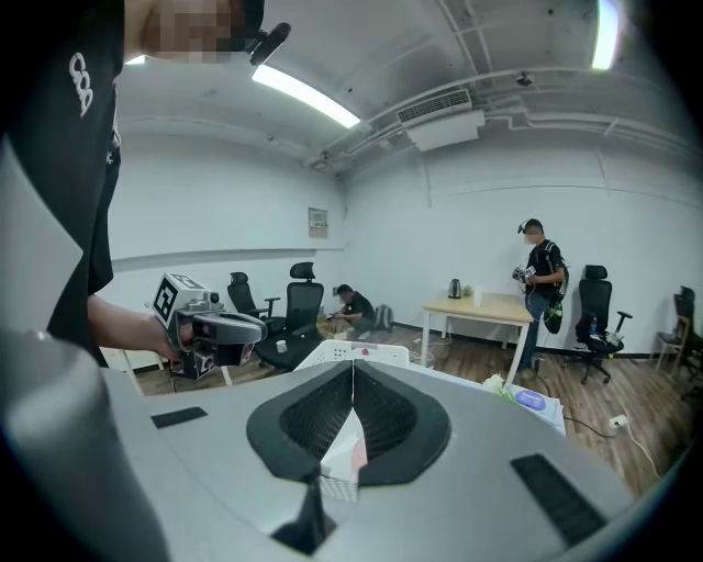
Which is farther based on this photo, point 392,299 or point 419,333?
point 392,299

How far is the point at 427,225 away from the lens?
92.83 inches

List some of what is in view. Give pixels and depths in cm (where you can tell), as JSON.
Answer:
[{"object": "wooden desk", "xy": [489, 310], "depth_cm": 126.8}, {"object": "person", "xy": [538, 274]}, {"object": "basket", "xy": [365, 352], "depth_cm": 47.4}]

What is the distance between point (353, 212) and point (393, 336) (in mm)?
2509

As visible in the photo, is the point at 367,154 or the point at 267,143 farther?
the point at 367,154

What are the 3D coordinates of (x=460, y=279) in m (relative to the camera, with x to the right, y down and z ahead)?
(1.538, -0.019, 2.138)

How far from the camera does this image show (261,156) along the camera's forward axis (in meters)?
2.101

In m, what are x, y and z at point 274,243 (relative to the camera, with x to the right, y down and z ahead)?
(-1.254, -0.597, 2.461)

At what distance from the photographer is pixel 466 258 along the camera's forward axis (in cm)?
205.9

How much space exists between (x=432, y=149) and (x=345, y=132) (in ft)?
4.504

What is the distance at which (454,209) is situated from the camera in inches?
81.49

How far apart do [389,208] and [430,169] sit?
0.923 meters

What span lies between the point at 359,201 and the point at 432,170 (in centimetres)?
147.7

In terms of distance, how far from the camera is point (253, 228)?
220.2cm

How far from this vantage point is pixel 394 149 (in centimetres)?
237.1

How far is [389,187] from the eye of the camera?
8.795 feet

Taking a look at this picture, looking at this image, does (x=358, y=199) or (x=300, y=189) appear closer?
(x=300, y=189)

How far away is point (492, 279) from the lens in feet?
6.065
